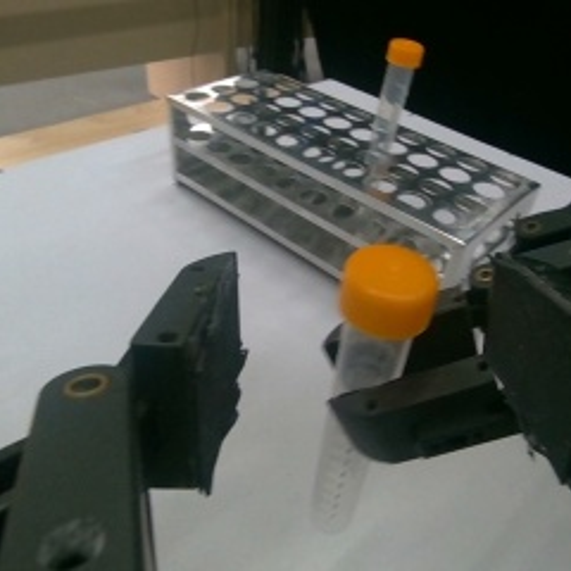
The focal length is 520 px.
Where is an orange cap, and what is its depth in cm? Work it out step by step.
Pixel: (391, 279)
Endpoints: (341, 292), (436, 292)
Apparent size = 436 - 341 = 95 px
Physical size ≈ 2.0 cm
Depth = focal length × physical size / apparent size = 520 × 2.0 / 95 = 10.9 cm
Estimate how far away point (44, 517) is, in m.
0.051
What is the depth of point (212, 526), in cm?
21.3
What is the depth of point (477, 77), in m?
1.124
